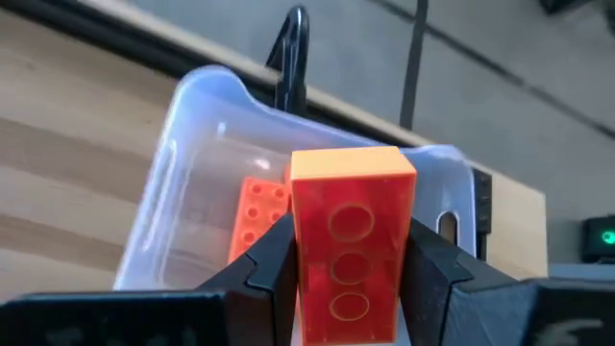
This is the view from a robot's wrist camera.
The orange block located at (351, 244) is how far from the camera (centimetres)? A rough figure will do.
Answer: About 8 cm
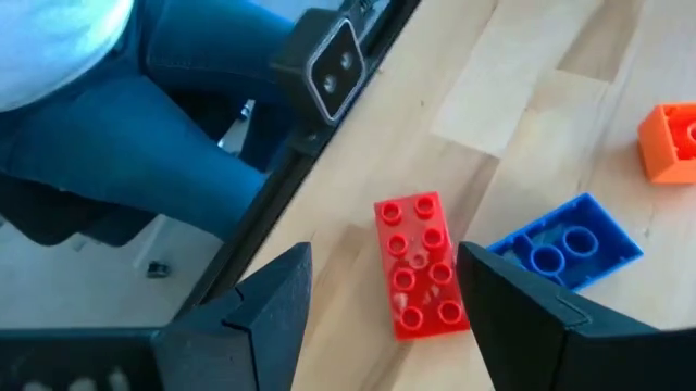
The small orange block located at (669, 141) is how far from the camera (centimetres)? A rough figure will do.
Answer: About 15 cm
